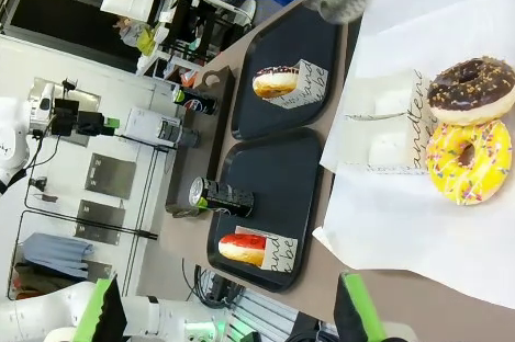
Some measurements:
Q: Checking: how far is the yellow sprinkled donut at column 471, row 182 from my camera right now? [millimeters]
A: 305 mm, roughly.
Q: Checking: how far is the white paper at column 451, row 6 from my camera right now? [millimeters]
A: 383 mm, roughly.
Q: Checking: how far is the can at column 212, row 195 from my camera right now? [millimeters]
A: 688 mm, roughly.
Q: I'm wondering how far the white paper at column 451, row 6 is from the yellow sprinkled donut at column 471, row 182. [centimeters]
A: That's roughly 22.5 cm.
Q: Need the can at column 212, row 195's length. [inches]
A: I'd put the can at column 212, row 195 at 4.8 in.
